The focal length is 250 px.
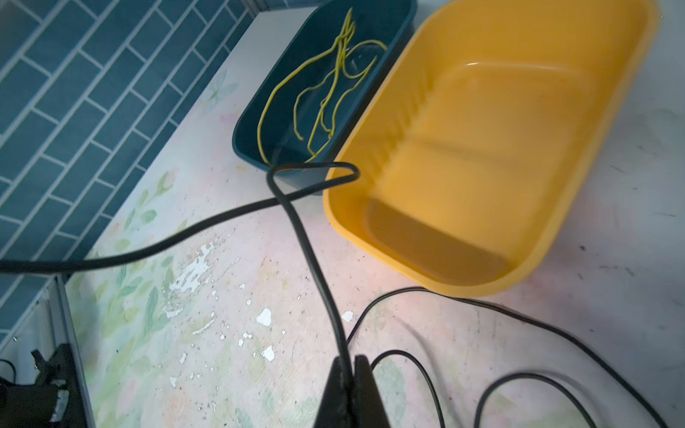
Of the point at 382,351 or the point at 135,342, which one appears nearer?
the point at 382,351

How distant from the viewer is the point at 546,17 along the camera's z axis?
0.211 meters

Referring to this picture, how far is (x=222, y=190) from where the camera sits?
0.402 metres

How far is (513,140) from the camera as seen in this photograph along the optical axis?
22.6 centimetres

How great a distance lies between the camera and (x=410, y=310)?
0.687ft

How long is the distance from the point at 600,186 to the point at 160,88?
2.484ft

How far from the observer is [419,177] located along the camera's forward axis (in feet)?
0.829

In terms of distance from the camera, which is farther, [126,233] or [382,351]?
[126,233]

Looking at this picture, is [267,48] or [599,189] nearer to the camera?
[599,189]

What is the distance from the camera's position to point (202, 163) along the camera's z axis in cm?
46.2

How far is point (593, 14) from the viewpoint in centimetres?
19.0

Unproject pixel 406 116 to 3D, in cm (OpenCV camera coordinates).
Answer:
(6.9, -9.6, 26.8)

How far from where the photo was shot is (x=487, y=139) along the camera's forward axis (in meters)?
0.238

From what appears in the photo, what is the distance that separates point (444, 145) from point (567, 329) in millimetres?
174

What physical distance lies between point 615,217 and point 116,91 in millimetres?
781

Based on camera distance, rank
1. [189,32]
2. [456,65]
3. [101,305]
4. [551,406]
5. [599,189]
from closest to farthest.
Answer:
[551,406], [599,189], [456,65], [101,305], [189,32]

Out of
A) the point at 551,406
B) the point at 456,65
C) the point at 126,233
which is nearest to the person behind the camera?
the point at 551,406

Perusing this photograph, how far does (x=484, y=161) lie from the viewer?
9.05 inches

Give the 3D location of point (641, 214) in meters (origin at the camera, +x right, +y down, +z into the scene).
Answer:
(0.210, 0.000, 0.170)

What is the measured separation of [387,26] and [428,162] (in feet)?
0.631

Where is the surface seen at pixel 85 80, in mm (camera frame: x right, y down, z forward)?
(-484, -235, 492)

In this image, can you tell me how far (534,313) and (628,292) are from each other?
56mm

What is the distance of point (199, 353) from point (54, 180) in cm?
49.3
